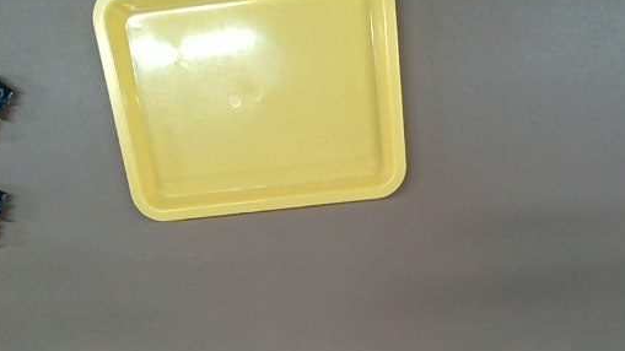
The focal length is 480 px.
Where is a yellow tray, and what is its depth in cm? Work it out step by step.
Position in the image: (253, 79)
Endpoints: (112, 106), (399, 72)
Apparent size = √((399 − 112)² + (106 − 72)²) = 289 px
Real size ≈ 33.4 cm
Distance from the camera = focal length × real size / apparent size = 480 × 33.4 / 289 = 55.5 cm
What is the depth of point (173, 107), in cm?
57.3
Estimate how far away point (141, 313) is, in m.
0.65
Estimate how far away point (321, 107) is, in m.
0.57
